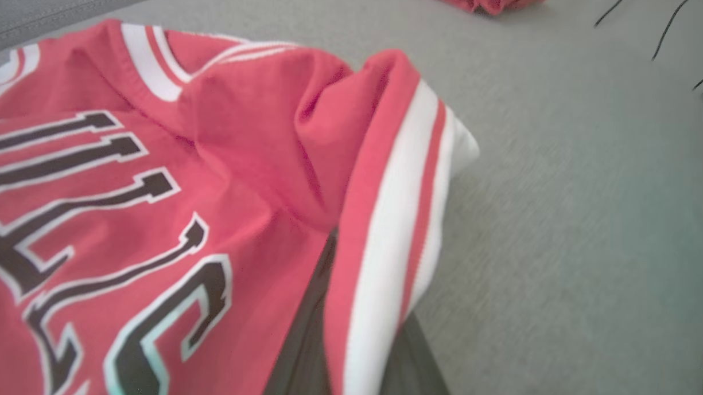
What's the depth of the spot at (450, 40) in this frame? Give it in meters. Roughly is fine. The spot at (450, 40) is at a depth of 0.24 meters.
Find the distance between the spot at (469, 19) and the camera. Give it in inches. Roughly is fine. In this image, the depth of the spot at (469, 19) is roughly 11 inches.
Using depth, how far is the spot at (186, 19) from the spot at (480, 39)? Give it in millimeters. The spot at (186, 19) and the spot at (480, 39) sit about 231 millimeters from each other.
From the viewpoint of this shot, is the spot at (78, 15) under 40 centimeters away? yes
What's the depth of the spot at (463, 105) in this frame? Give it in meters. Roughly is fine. The spot at (463, 105) sits 0.20 meters from the camera.
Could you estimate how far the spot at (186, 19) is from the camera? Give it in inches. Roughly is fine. From the viewpoint of this photo, the spot at (186, 19) is 8 inches away.
